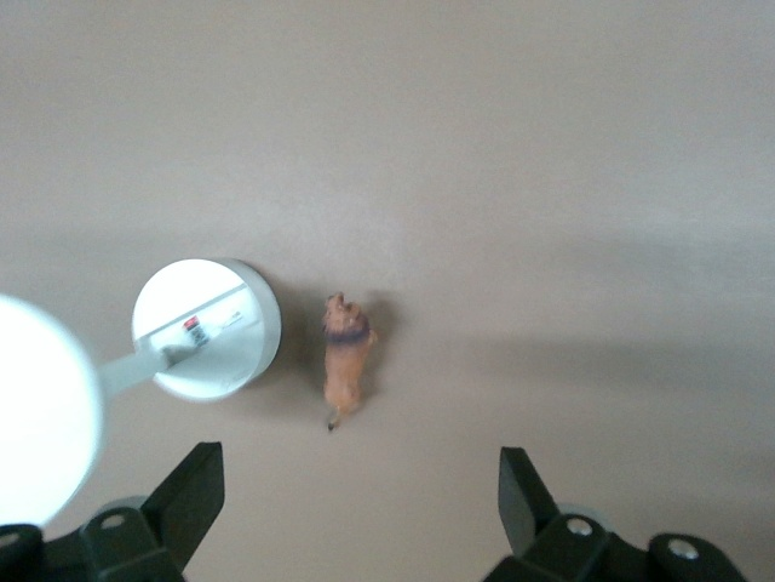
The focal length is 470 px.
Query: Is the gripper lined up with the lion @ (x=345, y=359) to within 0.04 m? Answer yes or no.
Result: Yes
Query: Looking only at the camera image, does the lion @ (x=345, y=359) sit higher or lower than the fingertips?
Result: Higher
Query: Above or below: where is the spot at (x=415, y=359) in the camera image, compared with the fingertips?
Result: Above
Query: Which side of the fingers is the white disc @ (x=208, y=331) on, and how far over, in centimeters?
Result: Left 13.7 cm
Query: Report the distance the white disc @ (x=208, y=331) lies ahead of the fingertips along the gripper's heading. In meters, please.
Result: 0.215 m
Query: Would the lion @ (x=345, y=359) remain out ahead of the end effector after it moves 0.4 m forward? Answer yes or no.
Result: No
